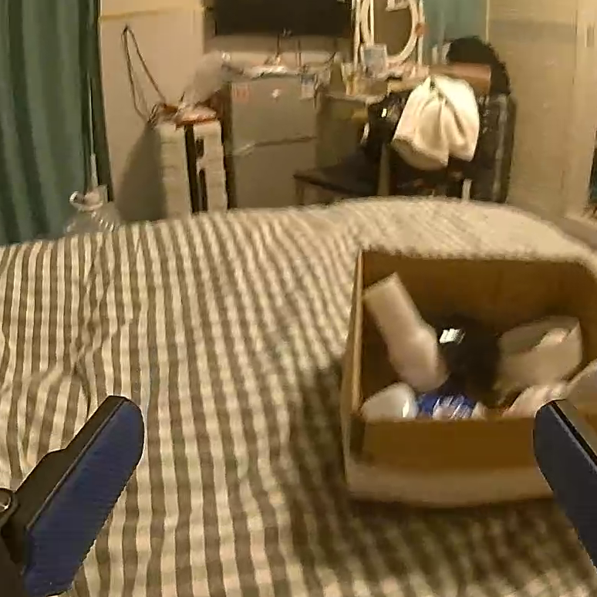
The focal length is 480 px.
Q1. Would pushing the white bottle @ (406, 337) toward the white pouch send it rightward in this image?
[A] no [B] yes
A1. B

Q2. If this photo were turned upside down, would the white pouch show up to the right or left of the white bottle @ (406, 337)?
[A] right [B] left
A2. B

